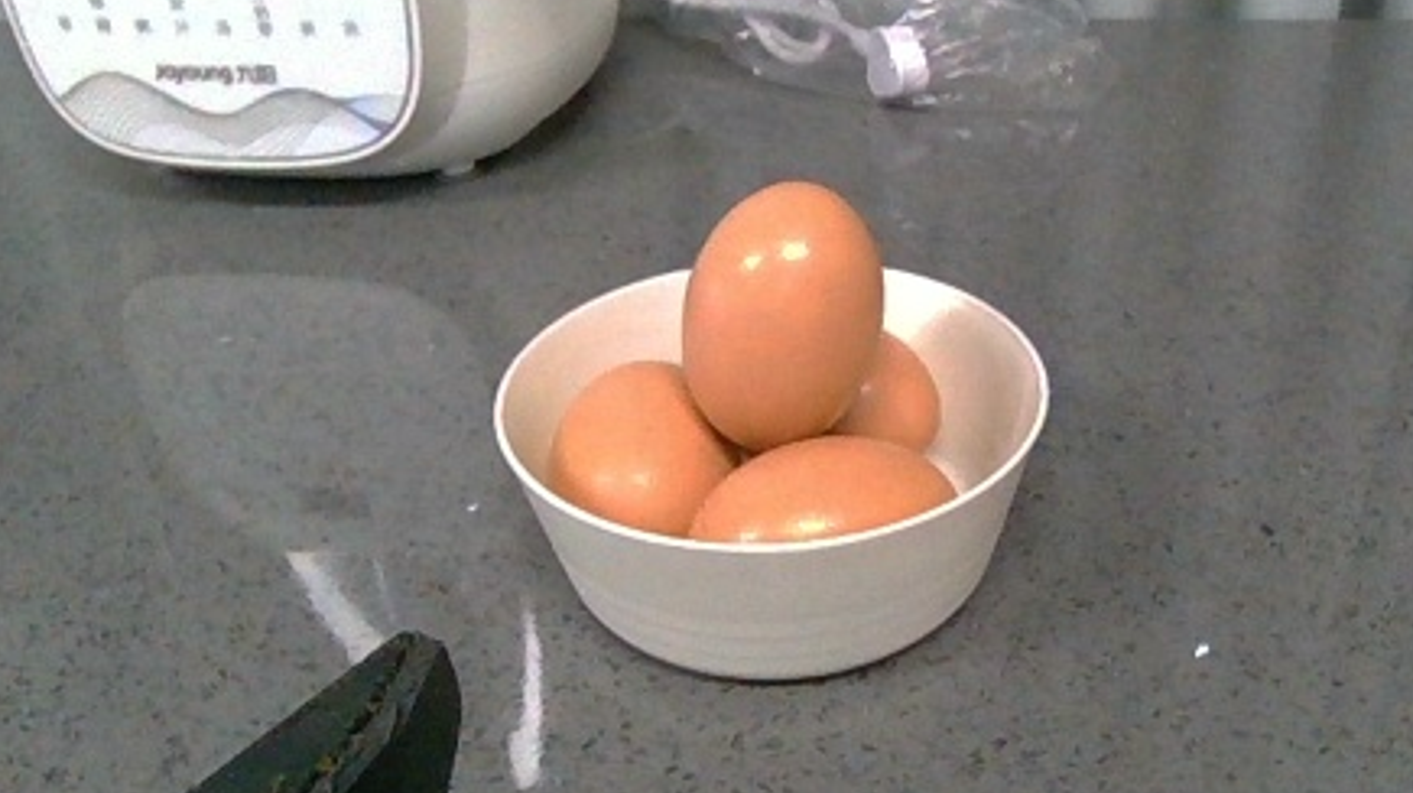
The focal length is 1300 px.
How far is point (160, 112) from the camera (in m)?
0.456
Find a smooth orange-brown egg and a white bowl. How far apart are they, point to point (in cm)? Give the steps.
Smooth orange-brown egg: pixel (781, 290), depth ≈ 25.8 cm
White bowl: pixel (732, 609), depth ≈ 24.4 cm
Gap in the image plane ≈ 6.1 cm
Depth gap = 25.8 - 24.4 = 1.4 cm
Total distance = sqrt(gap in the image plane^2 + depth gap^2) = sqrt(6.1^2 + 1.4^2) = 6.3 cm
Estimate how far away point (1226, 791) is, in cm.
24.0
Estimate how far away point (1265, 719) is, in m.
0.256
